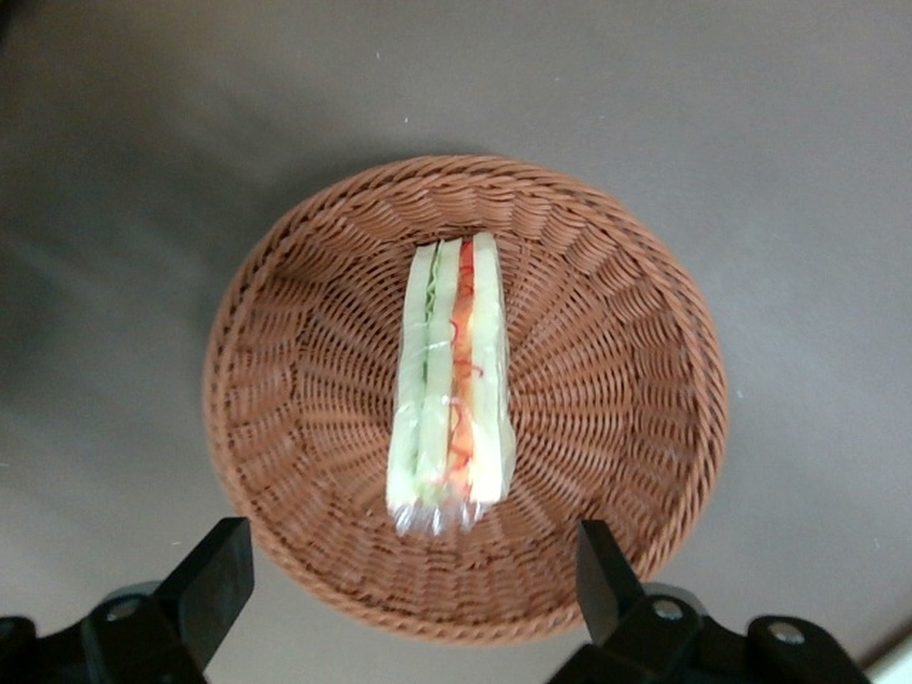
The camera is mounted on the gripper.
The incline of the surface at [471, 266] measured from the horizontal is 48 deg.
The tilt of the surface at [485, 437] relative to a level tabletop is 46 deg.
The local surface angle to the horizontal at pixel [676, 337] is 67 deg.
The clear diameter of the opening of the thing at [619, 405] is 27.2cm.
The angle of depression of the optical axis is 75 deg.
